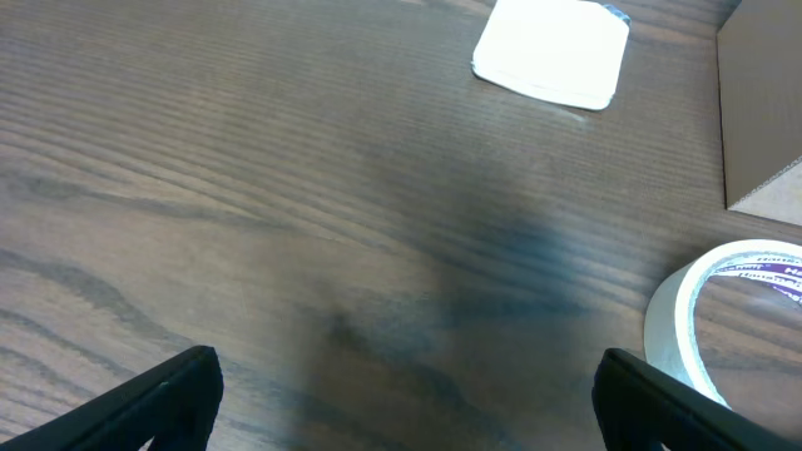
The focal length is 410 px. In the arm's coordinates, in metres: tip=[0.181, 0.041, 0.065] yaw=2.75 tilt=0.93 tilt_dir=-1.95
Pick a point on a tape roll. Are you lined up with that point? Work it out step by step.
Tape roll: at (765, 261)
Spot straight below the gripper: (403, 397)
Error right in the picture ≈ 0.153 m
Error up in the picture ≈ 0.052 m
Picture right, in the arm's axes = (cos(yaw), sin(yaw)) = (cos(2.75), sin(2.75)) = (-0.924, 0.382)
Picture up, in the arm's axes = (-sin(yaw), cos(yaw)) = (-0.382, -0.924)
Move = error right · picture right + error up · picture up = 0.153 · (-0.924, 0.382) + 0.052 · (-0.382, -0.924) = (-0.161, 0.010) m
Goal = tip + move = (0.181, 0.041) + (-0.161, 0.010) = (0.020, 0.051) m
Distance to move = √((-0.161)² + 0.010²) = 0.161 m
Lined up (within 0.02 m)? 0.161 ≥ 0.02, so no
